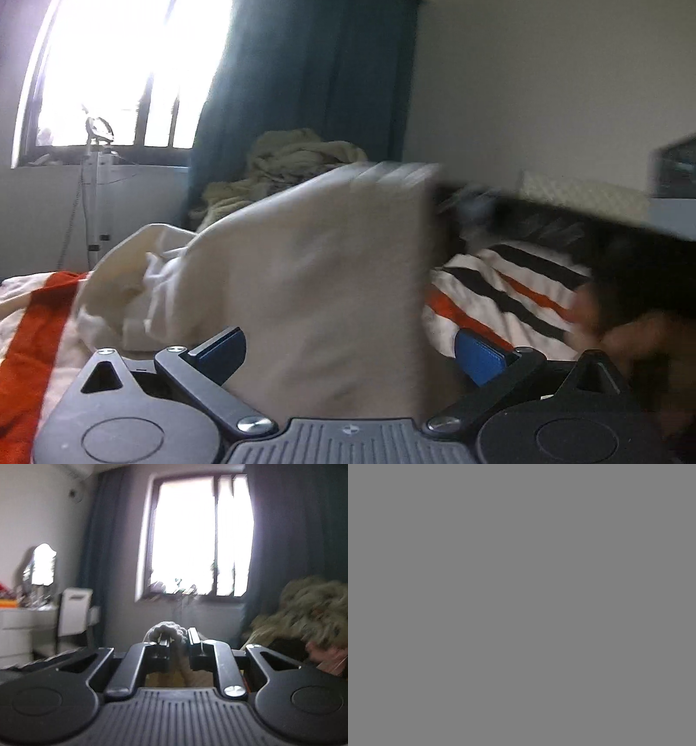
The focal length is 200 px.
Operator: farther from camera: the dresser at 9,632 or the white chair at 74,612?
Robot: the white chair
Operator: Tell me: pixel 143,497 or pixel 243,470, which is nearer the camera?
Robot: pixel 243,470
Operator: how far apart the white chair at 74,612 and pixel 306,649
I need it in cm. A rough figure will do. Don't use digits.
Robot: one hundred eighty-five centimetres
Operator: I need the actual distance from pixel 316,468 to the dresser at 9,632, not the on-screen one. I need it in cm. A rough figure will do. Don't use digits.
Robot: three hundred thirty-nine centimetres
